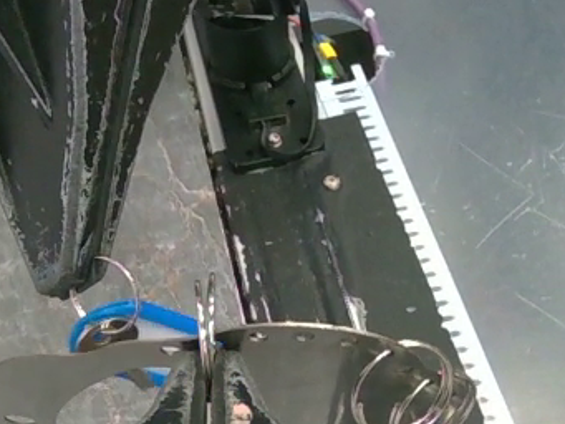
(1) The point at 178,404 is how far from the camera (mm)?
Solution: Approx. 110mm.
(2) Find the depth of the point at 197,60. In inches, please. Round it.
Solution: Approx. 23in.
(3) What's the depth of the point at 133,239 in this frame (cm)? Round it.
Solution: Approx. 49cm.
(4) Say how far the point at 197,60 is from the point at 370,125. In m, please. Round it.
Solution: Approx. 0.15m.
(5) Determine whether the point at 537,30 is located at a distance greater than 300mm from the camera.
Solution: Yes.
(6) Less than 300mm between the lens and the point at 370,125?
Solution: No.
